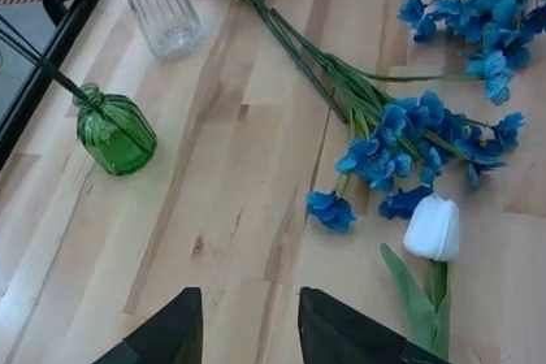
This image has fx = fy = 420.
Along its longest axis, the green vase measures 3.5 inches.
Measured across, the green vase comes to 2.3 inches.
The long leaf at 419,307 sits 10.2 inches from the camera.
